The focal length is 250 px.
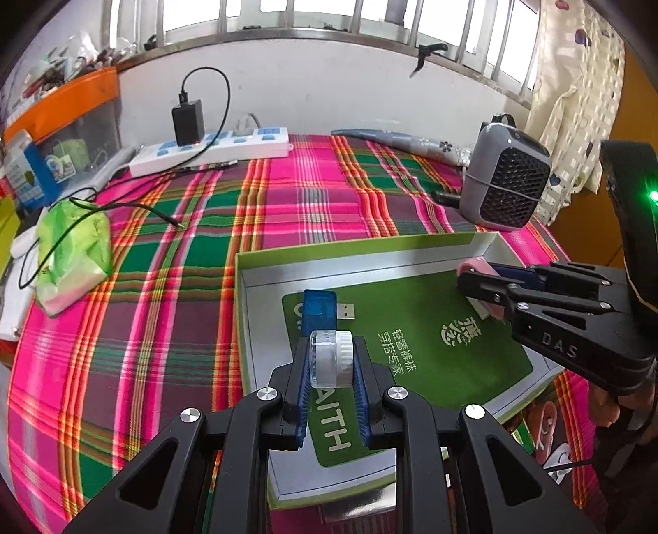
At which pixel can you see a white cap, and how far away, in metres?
(345, 359), 0.103 metres

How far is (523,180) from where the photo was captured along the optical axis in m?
0.210

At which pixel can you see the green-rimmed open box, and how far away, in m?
(353, 256), 0.184 m

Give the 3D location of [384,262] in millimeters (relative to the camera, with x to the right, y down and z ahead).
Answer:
(44, -13, 198)

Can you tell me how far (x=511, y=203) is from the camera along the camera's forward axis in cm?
23.3

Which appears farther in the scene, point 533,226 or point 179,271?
point 533,226

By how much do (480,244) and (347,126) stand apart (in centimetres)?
44.6

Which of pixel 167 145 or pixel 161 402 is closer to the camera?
pixel 161 402

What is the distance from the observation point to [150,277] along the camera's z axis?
17.7 cm

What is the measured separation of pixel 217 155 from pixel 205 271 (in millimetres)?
212

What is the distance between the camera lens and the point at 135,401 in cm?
11.5

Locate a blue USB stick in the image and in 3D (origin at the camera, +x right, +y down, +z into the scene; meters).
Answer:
(320, 306), at (-0.005, 0.017, 0.158)

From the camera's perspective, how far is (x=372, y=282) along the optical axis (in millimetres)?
195

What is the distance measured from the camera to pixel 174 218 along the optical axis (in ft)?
0.740

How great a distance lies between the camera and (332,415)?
12.9 centimetres

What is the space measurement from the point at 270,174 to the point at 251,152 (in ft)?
0.203

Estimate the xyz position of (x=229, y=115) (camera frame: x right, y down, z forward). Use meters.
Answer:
(-0.214, -0.356, 0.435)

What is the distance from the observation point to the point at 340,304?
172mm

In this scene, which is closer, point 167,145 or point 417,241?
point 417,241

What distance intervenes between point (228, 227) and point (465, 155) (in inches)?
15.95
